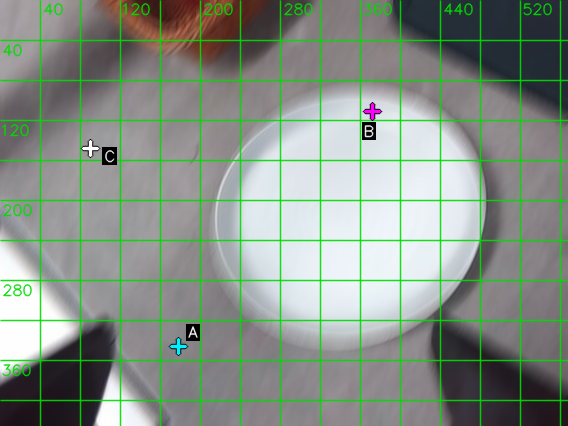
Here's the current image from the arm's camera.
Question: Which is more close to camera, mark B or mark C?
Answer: Mark B

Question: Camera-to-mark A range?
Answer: Approx. 370 mm

